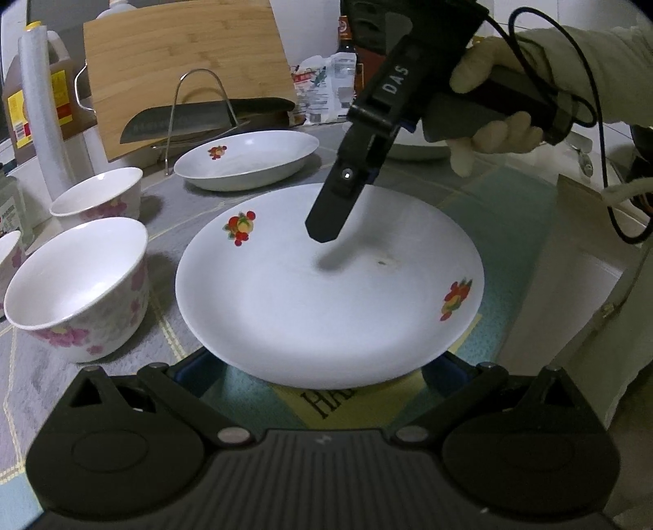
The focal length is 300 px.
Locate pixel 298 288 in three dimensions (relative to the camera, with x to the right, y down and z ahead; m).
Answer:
(-0.015, 0.009, 0.188)

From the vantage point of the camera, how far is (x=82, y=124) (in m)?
0.326

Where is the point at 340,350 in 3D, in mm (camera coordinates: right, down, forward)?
(8, 39, 151)

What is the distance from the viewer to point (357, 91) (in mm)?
569

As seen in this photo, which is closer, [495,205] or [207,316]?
[207,316]

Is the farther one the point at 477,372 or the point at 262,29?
the point at 262,29

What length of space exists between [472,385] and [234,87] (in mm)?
521

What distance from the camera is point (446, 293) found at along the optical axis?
16.5cm

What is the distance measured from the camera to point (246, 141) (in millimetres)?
406

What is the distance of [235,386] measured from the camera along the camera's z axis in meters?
0.141

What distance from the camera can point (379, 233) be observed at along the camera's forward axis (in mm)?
222

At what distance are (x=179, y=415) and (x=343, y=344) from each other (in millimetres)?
100

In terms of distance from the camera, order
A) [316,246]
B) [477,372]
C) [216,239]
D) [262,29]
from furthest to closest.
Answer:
[262,29], [316,246], [216,239], [477,372]

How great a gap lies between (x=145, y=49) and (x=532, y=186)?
23.63 inches

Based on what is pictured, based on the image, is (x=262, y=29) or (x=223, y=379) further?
(x=262, y=29)

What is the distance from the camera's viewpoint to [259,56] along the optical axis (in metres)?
0.432

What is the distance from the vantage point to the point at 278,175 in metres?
0.304

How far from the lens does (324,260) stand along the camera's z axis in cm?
20.9

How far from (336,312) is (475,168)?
332 mm

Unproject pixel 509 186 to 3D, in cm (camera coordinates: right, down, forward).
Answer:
(24.2, -11.4, 33.0)

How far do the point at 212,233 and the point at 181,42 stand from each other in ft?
1.301

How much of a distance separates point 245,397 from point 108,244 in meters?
0.146

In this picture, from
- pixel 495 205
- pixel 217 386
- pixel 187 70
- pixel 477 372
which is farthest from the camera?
pixel 187 70
